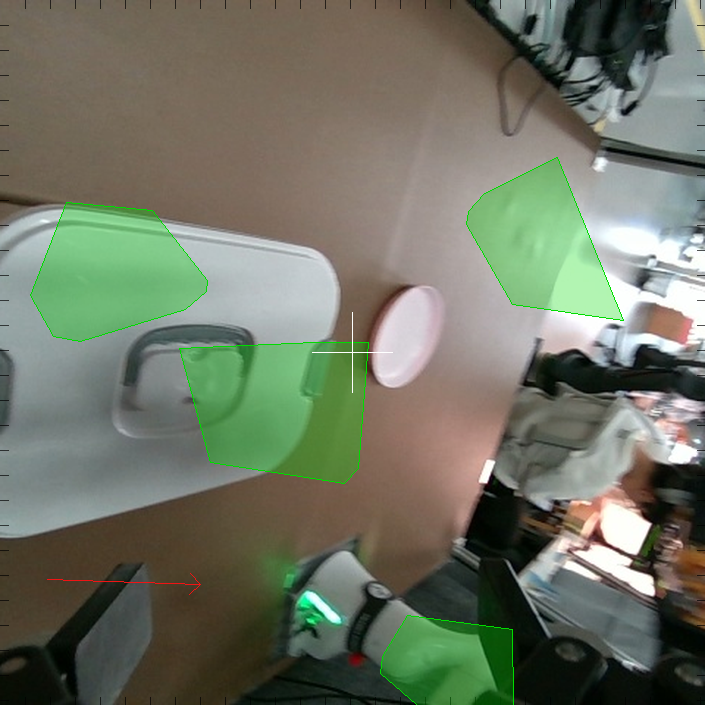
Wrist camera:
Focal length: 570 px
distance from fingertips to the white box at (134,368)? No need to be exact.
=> The fingertips are 0.30 metres from the white box at (134,368).
